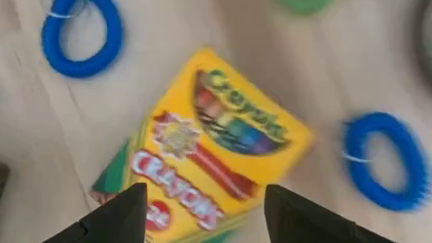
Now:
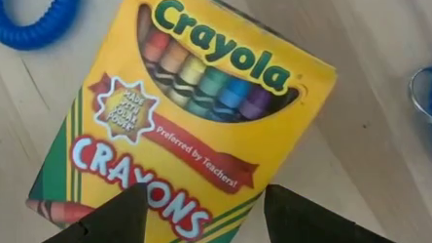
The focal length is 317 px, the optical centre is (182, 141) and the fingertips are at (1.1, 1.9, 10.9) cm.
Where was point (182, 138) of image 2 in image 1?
[212, 161]
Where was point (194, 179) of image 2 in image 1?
[216, 189]
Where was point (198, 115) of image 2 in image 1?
[225, 147]
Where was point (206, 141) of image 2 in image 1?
[228, 164]
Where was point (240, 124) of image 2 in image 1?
[250, 156]
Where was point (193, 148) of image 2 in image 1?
[218, 168]
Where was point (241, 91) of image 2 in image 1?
[253, 136]
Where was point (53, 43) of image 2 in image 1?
[95, 74]
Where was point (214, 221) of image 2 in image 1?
[227, 219]
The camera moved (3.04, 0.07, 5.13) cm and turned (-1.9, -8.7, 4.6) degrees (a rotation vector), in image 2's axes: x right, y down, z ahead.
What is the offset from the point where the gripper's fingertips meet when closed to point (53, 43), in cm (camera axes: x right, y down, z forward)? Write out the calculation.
Same point in image 1: (95, 74)
Lens distortion: small
Without the rotation = (95, 74) rotated by (1.9, 8.7, -4.6) degrees = (139, 70)
Shift in x = 139 - 53 = 86 px
Pixels from centre = 139 - 182 = -43 px
Depth = (focal length × move right - pixels from centre × move ahead) / shift = (317 × 3.04 - (-43) × 5.13) / 86 = (963.68 - (-220.59)) / 86 = 1184.27 / 86 = 13.8 cm
Right of the camera = (x - centre x) × depth / focal length = (53 - 182) × 13.8 / 317 = -5.6 cm
Down from the camera = (y - centre y) × depth / focal length = (43 - 141) × 13.8 / 317 = -4.3 cm
From the fingertips = (right, down, depth) - fingertips = (-5.6, -4.3, 13.8) - (1.1, 1.9, 10.9) = (-6.7, -6.2, 2.9) cm
Would the fingertips close on that exact spot? no
